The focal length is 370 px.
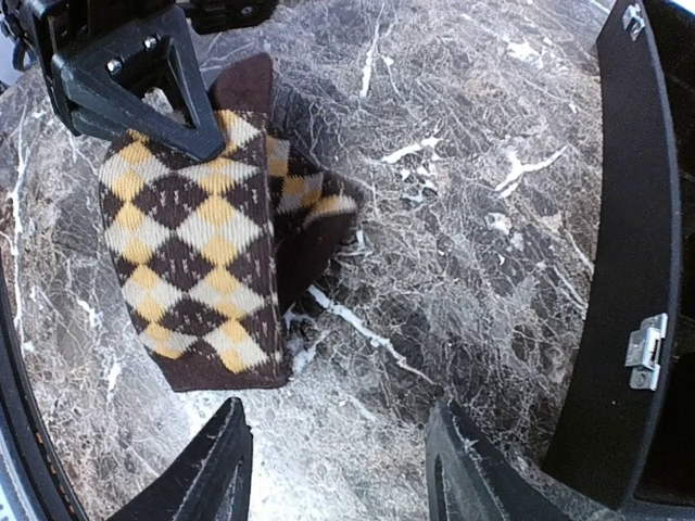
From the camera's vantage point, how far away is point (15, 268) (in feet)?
0.76

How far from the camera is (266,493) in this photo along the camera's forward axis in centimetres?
17.1

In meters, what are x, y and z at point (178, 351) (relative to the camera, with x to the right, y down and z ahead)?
(-0.080, 0.046, 0.172)

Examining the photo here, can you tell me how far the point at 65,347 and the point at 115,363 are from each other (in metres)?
0.05

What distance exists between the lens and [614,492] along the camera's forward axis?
0.10 m

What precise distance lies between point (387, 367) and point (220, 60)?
26.3 cm

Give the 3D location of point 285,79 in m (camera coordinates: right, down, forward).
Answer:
(-0.038, -0.132, 0.250)

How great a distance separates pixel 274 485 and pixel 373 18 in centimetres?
33.9

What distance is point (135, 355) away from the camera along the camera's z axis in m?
0.20

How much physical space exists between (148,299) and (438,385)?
0.15 m

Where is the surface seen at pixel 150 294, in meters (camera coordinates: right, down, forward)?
(-0.087, 0.017, 0.158)

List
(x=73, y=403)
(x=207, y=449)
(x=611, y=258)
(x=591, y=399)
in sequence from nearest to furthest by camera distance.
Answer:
(x=207, y=449)
(x=591, y=399)
(x=611, y=258)
(x=73, y=403)

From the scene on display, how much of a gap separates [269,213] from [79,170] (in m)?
0.21

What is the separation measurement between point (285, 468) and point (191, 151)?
16.5cm

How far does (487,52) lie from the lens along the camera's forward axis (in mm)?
243

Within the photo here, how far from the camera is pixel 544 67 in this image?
0.23 meters

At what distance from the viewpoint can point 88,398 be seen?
0.639ft

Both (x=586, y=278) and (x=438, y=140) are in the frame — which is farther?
(x=438, y=140)

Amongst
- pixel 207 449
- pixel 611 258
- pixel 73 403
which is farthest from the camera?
pixel 73 403

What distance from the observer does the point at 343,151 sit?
0.741ft

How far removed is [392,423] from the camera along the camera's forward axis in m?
0.18

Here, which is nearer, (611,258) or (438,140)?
(611,258)

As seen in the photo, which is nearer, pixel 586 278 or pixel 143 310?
pixel 143 310
